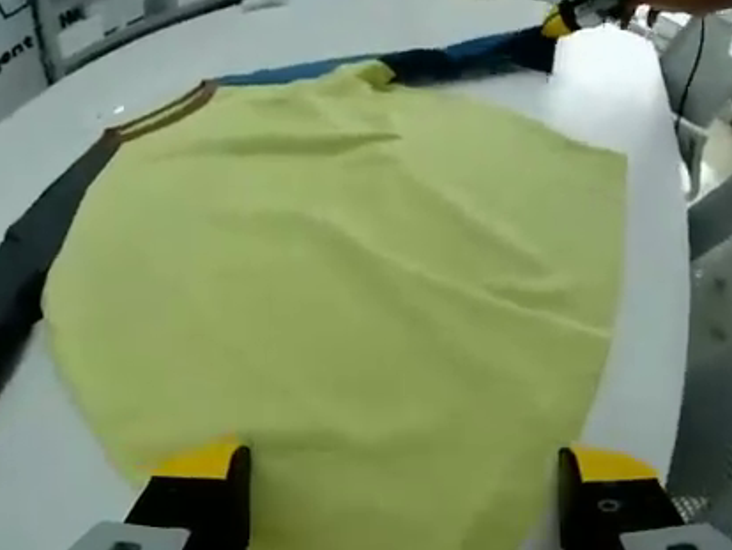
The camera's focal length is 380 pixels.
Input: the depth at the surface at x=586, y=126? A rough figure will do.
Output: 294 mm
Input: the depth at the blue sleeve located at x=458, y=55? A rough figure will do.
Output: 355 mm
Input: the depth at the white table located at x=653, y=213? A rough figure will do.
Output: 209 mm
Input: the depth at the yellow garment located at x=352, y=269? A rough figure will do.
Output: 174 mm
Input: the depth at the surface at x=303, y=252? A rough figure will do.
Output: 181 mm
Input: the depth at the surface at x=296, y=331? A rough figure will do.
Output: 152 mm
Input: What distance separates the surface at x=701, y=342 from the camera? A rough figure will do.
Output: 148 mm
Input: Is the surface at x=533, y=494 or is the surface at x=517, y=282 the farther one from the camera?
Output: the surface at x=517, y=282
